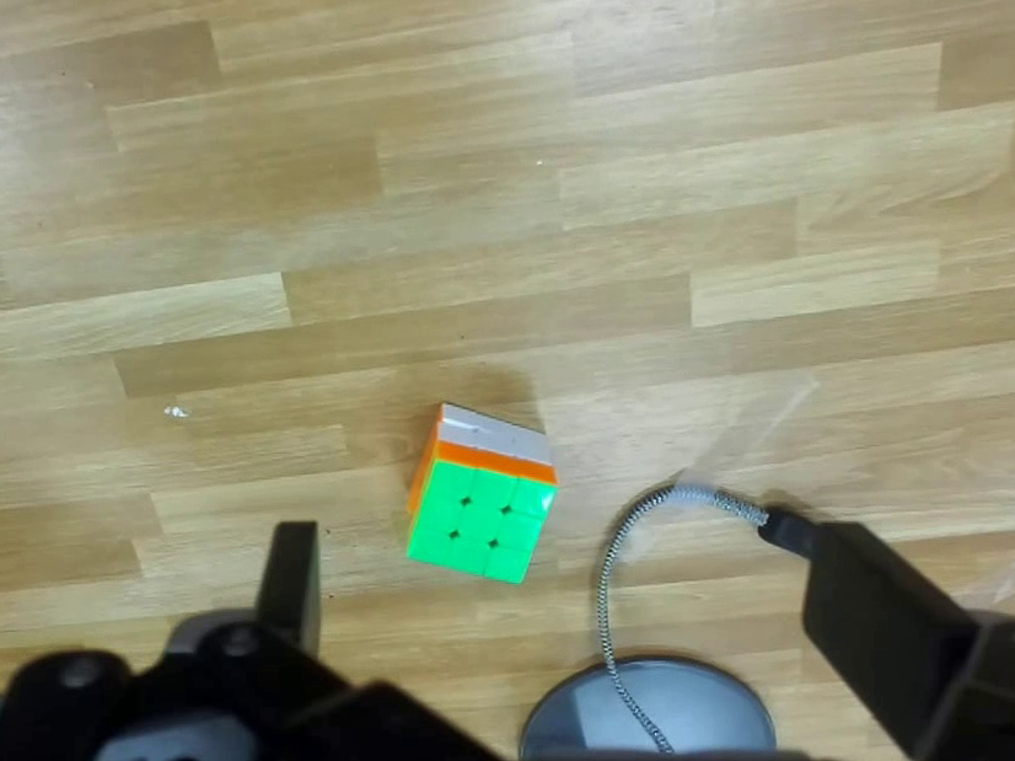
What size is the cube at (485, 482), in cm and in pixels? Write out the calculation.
Actual span ≈ 7.4 cm
Edges: (458, 569), (505, 421)
Apparent span = √((505 - 458)² + (569 - 421)²) = 155 px
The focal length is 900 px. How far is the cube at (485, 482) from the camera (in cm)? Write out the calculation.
Depth = focal length · actual span / apparent span = 900 · 7.4 / 155 = 43.0 cm
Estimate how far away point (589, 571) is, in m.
0.48
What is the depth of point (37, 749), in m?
0.10
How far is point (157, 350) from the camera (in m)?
0.43
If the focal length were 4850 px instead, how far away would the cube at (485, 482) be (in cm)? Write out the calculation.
Depth = focal length · actual span / apparent span = 4850 · 7.4 / 155 = 231.5 cm
